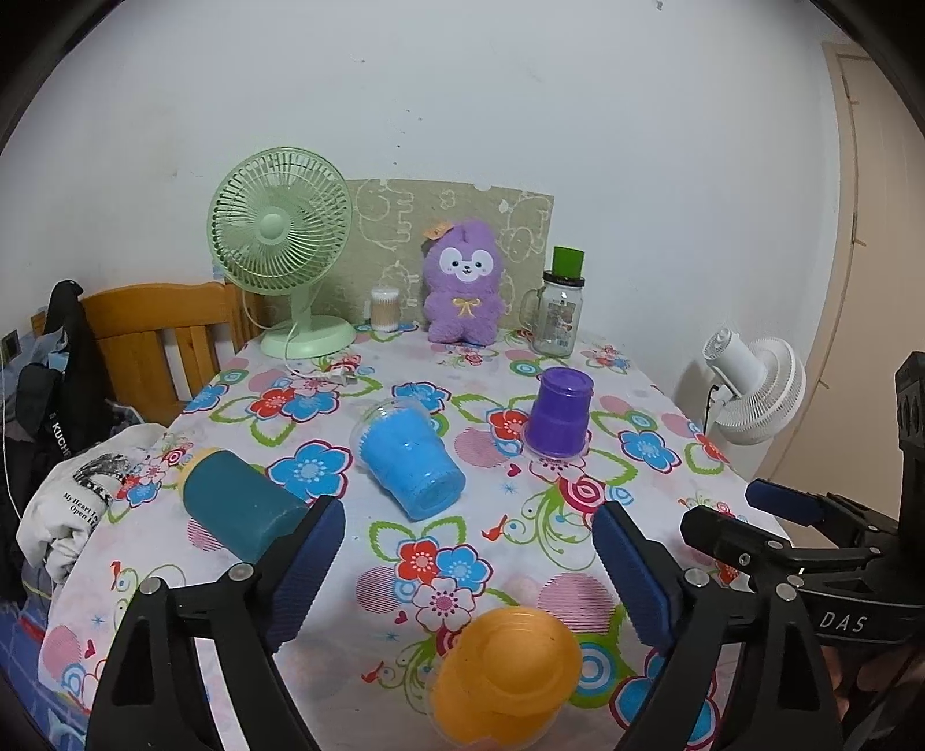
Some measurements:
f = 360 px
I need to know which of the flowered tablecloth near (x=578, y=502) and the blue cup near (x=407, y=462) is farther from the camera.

The flowered tablecloth is the farther one.

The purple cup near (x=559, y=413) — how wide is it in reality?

Looks like 5.9 cm.

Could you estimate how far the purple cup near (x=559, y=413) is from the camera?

33.6 cm from the camera.

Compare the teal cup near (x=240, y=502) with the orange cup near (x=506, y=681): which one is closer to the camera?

Closer: the orange cup

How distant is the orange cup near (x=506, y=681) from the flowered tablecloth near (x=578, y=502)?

It comes to 21.6 cm.

